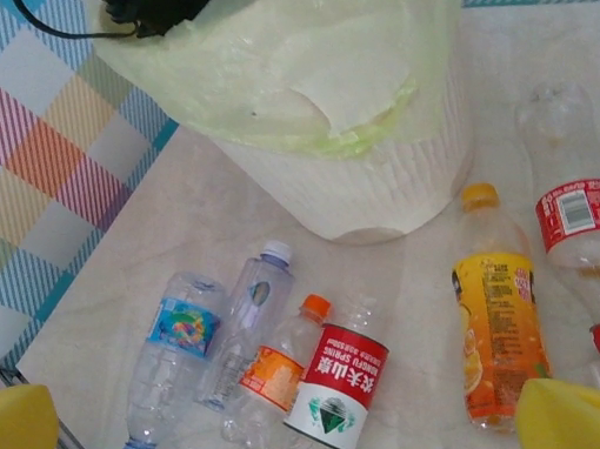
From the camera's viewpoint, the closer of point (133,401) and point (474,317) is point (474,317).
distance from point (133,401) to point (474,317) is roughly 33.4 centimetres
The range from the camera to point (128,59) is 29.2 centimetres.
The depth gap between point (245,402) and the farther point (360,243) is 9.4 centimetres.
